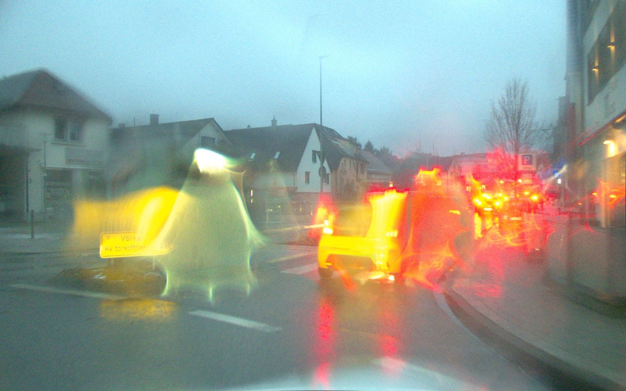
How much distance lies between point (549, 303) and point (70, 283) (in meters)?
7.79

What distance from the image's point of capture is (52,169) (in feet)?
103

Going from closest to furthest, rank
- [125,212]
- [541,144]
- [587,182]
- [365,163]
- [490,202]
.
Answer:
1. [587,182]
2. [541,144]
3. [125,212]
4. [490,202]
5. [365,163]

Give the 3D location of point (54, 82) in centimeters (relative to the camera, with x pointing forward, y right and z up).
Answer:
(3401, -1701, 673)

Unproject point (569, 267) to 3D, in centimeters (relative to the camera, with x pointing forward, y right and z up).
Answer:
(812, 387, -111)

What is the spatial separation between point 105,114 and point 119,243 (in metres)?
27.8

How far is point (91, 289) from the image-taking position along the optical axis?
9.21 meters

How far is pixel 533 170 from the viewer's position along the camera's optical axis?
2502 cm

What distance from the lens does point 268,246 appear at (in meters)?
16.2

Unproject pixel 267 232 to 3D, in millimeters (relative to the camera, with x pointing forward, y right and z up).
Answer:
(22110, -2109, -1614)

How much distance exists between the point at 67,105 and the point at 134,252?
27037 millimetres

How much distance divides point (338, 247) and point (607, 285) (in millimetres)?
4467

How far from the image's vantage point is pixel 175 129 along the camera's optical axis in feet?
151

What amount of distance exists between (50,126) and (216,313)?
1148 inches

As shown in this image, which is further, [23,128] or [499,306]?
[23,128]

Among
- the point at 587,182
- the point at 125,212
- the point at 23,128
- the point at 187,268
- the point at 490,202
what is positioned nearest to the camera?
the point at 187,268

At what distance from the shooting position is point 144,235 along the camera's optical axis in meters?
9.92

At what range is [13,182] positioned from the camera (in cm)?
3100

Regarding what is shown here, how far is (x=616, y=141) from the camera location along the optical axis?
14491 mm

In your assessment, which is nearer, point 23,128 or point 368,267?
point 368,267

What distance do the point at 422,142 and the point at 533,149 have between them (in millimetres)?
25898

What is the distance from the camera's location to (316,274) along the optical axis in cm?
1083
